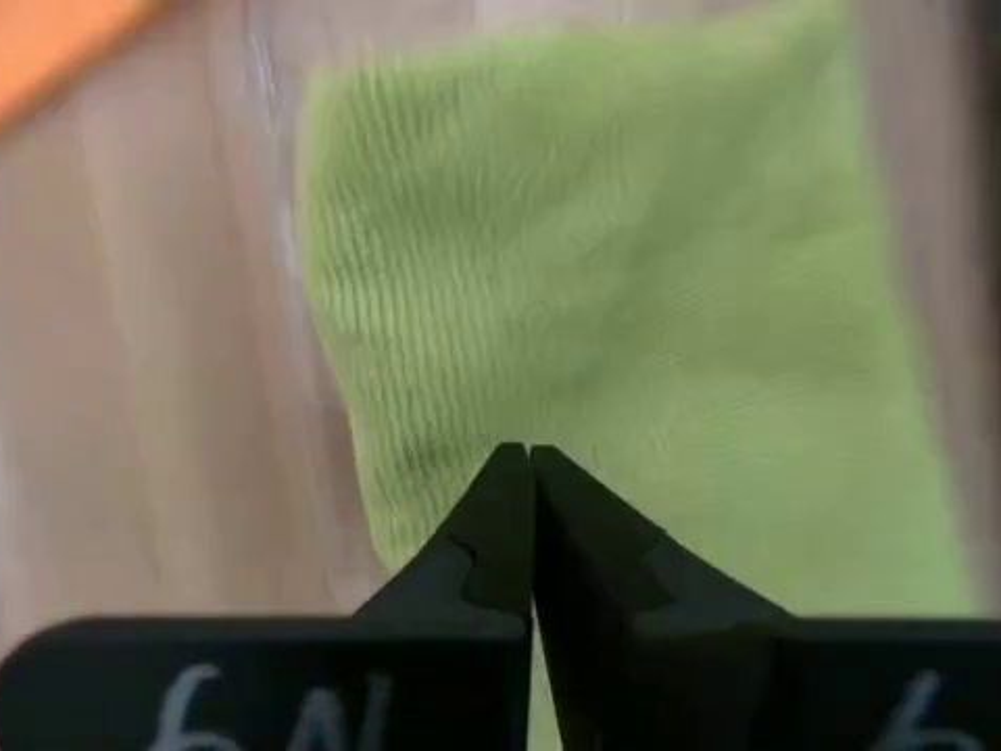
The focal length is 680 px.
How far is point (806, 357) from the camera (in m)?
0.14
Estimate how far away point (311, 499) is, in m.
0.16
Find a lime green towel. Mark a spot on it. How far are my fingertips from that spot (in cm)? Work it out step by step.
Where the fingertips would meet: pixel (532, 492), depth ≈ 10.9 cm
Lime green towel: pixel (639, 272), depth ≈ 13.8 cm
Forward = object depth − fingertip depth = 13.8 − 10.9 = 2.9 cm
Right of the fingertips ≈ 2.4 cm
Down from the fingertips ≈ -4.0 cm
Straight-line distance = √(forward² + right² + down²) = √(2.9² + 2.4² + (-4.0)²) = 5.5 cm
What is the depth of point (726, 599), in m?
0.06
